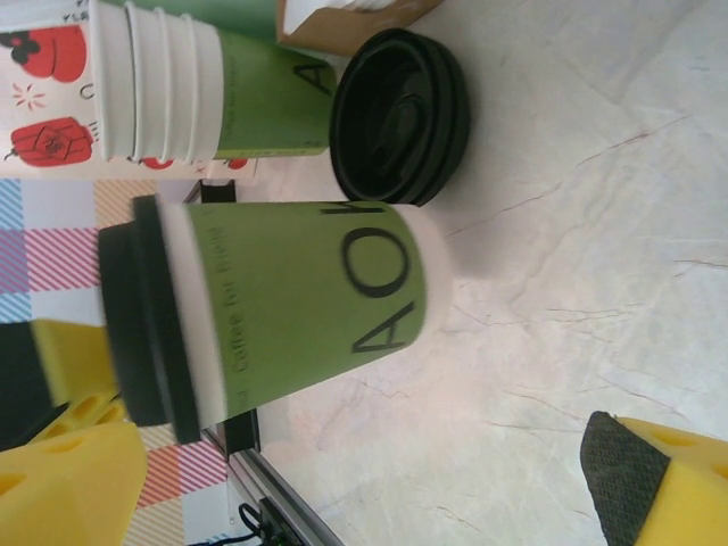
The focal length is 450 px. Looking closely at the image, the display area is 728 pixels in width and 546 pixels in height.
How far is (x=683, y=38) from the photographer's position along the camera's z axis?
0.461 feet

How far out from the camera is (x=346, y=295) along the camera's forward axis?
0.157 m

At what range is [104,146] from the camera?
246 mm

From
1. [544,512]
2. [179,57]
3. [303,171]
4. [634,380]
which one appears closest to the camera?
[634,380]

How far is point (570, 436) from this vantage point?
18.5cm

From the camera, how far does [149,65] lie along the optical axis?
0.233 meters

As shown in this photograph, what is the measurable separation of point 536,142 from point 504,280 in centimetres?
6.3

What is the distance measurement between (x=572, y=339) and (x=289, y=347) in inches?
4.54

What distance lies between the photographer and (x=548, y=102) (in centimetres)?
18.3

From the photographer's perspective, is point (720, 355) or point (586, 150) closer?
point (720, 355)

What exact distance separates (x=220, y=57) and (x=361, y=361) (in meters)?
0.195

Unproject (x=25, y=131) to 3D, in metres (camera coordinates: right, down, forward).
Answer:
(-0.284, -0.122, 0.377)

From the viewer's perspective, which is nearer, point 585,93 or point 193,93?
point 585,93

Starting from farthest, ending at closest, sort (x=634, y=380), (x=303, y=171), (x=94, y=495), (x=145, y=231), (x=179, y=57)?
(x=303, y=171) > (x=179, y=57) > (x=634, y=380) > (x=145, y=231) > (x=94, y=495)

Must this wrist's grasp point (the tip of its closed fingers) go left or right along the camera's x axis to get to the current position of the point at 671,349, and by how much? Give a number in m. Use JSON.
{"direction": "right", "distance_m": 0.104}

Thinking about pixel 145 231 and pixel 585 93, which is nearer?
pixel 145 231

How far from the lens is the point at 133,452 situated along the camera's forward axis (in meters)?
0.089

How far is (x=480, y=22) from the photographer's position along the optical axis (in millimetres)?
210

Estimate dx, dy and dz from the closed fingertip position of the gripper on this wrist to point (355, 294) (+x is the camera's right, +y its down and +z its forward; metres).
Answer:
(-0.003, -0.028, 0.066)

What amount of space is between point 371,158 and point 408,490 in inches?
8.38

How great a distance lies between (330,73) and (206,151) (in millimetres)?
99

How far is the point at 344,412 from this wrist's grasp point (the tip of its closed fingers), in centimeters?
27.9

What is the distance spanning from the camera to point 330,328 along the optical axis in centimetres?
15.5

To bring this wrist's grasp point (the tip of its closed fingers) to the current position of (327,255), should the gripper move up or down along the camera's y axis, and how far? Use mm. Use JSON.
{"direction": "up", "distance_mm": 42}

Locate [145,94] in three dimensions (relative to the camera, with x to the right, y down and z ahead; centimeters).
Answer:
(-11.4, -9.5, 23.6)

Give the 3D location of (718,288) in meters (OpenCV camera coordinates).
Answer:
(0.111, 0.004, 0.137)

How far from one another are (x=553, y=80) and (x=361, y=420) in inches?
10.22
